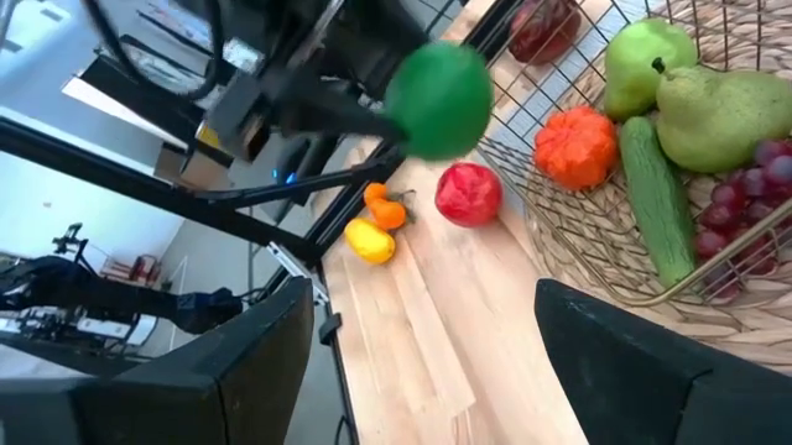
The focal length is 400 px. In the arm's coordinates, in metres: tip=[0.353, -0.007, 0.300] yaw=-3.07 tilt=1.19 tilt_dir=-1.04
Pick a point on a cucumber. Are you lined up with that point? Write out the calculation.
Cucumber: at (656, 189)
Going straight down, the gripper lands at: (731, 426)
Offset right in the image ≈ 0.030 m, ignoring height (the point only appears left of the landing spot because of the viewpoint)
Offset up in the image ≈ 0.166 m
Image right, in the arm's axes = (cos(yaw), sin(yaw)) = (cos(-3.07), sin(-3.07)) = (-0.997, -0.072)
Image up, in the arm's axes = (-sin(yaw), cos(yaw)) = (0.072, -0.997)
Move = offset right * image right + offset up * image up = 0.030 * (-0.997, -0.072) + 0.166 * (0.072, -0.997) = (-0.018, -0.168) m
Target = tip + move = (0.353, -0.007) + (-0.018, -0.168) = (0.335, -0.175) m
Length of the move = sqrt((-0.018)^2 + (-0.168)^2) = 0.169 m
Lined up (within 0.02 m)? 0.169 >= 0.02, so no
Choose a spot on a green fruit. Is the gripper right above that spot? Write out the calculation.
Green fruit: at (438, 94)
Going straight down, the gripper lands at: (731, 426)
Offset right in the image ≈ -0.017 m
Offset up in the image ≈ 0.140 m
Image right, in the arm's axes = (cos(yaw), sin(yaw)) = (cos(-3.07), sin(-3.07)) = (-0.997, -0.072)
Image up, in the arm's axes = (-sin(yaw), cos(yaw)) = (0.072, -0.997)
Move = offset right * image right + offset up * image up = -0.017 * (-0.997, -0.072) + 0.140 * (0.072, -0.997) = (0.027, -0.138) m
Target = tip + move = (0.353, -0.007) + (0.027, -0.138) = (0.380, -0.145) m
Length of the move = sqrt(0.027^2 + (-0.138)^2) = 0.141 m
Lined up (within 0.02 m)? 0.141 >= 0.02, so no
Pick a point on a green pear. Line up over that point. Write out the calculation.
Green pear: at (650, 38)
Going straight down, the gripper lands at: (731, 426)
Offset right in the image ≈ 0.081 m, ignoring height (the point only appears left of the landing spot because of the viewpoint)
Offset up in the image ≈ 0.287 m
Image right, in the arm's axes = (cos(yaw), sin(yaw)) = (cos(-3.07), sin(-3.07)) = (-0.997, -0.072)
Image up, in the arm's axes = (-sin(yaw), cos(yaw)) = (0.072, -0.997)
Move = offset right * image right + offset up * image up = 0.081 * (-0.997, -0.072) + 0.287 * (0.072, -0.997) = (-0.060, -0.292) m
Target = tip + move = (0.353, -0.007) + (-0.060, -0.292) = (0.293, -0.299) m
Length of the move = sqrt((-0.060)^2 + (-0.292)^2) = 0.298 m
Lined up before the move (within 0.02 m)? 0.298 >= 0.02, so no
